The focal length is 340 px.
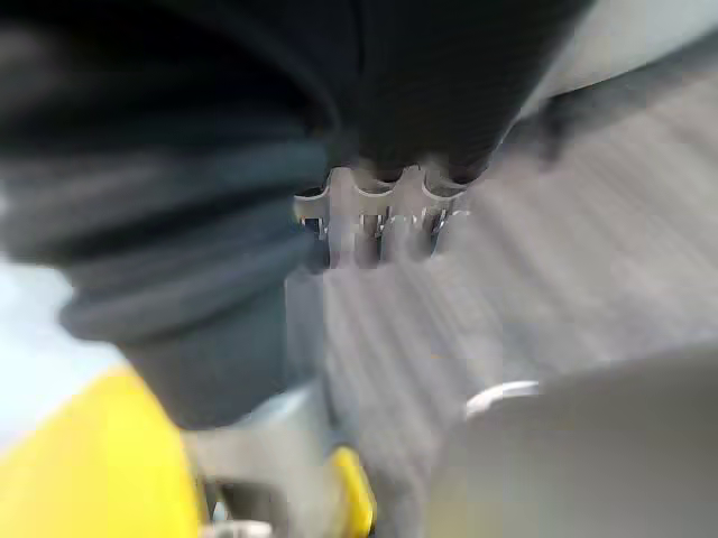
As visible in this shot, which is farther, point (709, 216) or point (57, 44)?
point (709, 216)

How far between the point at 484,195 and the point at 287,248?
0.679 metres

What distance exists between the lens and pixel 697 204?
514 mm

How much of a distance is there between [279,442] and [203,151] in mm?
110

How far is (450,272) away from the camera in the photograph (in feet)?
2.068

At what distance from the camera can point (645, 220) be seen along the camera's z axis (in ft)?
1.760

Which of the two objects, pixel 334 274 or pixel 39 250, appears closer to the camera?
pixel 39 250

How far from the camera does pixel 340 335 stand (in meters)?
0.671

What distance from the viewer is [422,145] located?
0.079m

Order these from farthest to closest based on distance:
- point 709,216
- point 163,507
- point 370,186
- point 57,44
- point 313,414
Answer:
point 709,216, point 163,507, point 313,414, point 370,186, point 57,44

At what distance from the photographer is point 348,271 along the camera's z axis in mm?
720

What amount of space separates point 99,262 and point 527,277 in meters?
0.625

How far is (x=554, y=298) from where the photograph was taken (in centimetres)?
54.7

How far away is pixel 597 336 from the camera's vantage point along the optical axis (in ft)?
1.659

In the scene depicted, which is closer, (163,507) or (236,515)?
(236,515)

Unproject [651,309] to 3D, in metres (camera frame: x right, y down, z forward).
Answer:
(0.439, 0.039, 0.491)

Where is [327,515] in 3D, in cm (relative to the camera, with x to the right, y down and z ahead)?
(-1.1, 11.1, 16.2)

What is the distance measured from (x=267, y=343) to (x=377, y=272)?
628 mm

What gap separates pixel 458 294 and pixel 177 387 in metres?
0.594

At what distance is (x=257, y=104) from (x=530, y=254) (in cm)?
62.5

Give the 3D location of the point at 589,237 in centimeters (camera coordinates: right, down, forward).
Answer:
(39.6, -7.7, 56.0)

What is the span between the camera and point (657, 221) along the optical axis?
1.733ft

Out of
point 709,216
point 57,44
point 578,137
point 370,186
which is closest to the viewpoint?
point 57,44
